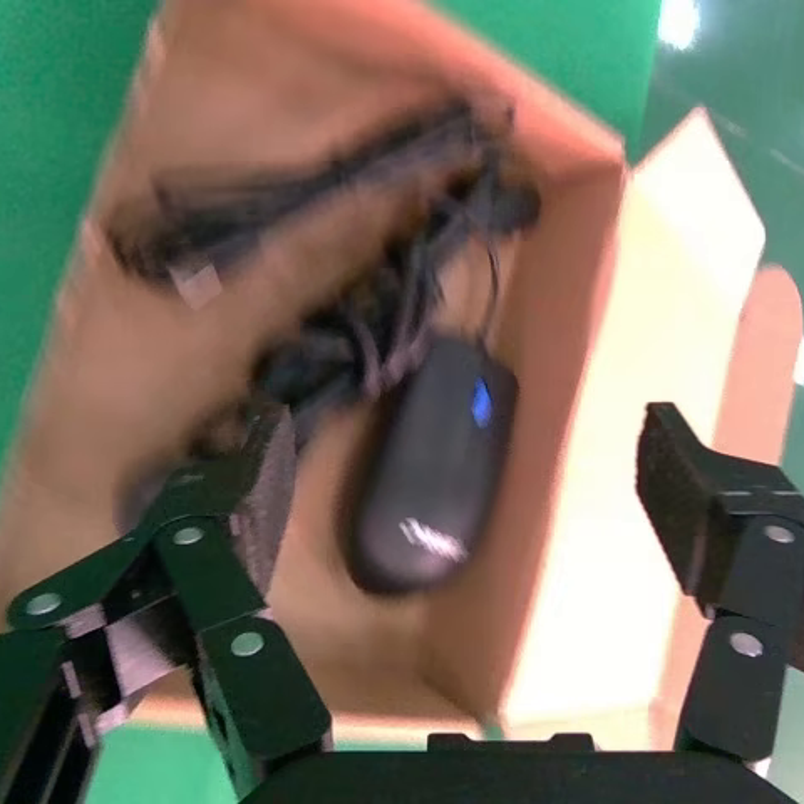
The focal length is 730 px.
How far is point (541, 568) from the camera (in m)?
0.293
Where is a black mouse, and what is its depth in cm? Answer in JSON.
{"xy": [432, 461], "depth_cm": 29.2}
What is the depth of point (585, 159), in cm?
31.2
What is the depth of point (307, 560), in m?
0.277
